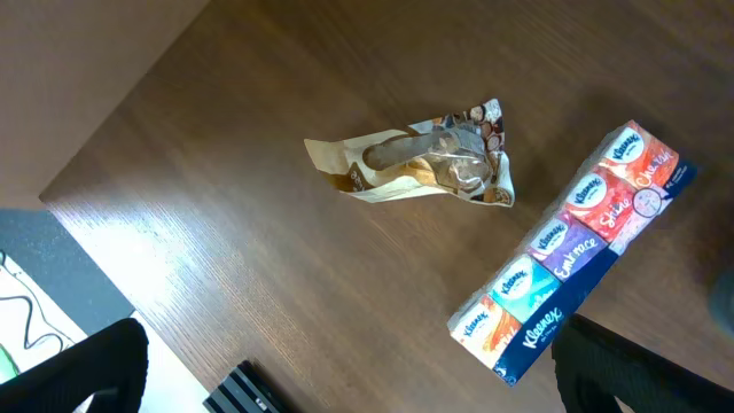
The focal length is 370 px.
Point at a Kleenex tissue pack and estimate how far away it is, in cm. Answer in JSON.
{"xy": [574, 246], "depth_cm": 34.1}
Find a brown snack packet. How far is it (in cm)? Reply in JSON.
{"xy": [424, 166], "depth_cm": 37.7}
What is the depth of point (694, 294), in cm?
37.8
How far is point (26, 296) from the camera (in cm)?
136.3
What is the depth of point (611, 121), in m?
0.404
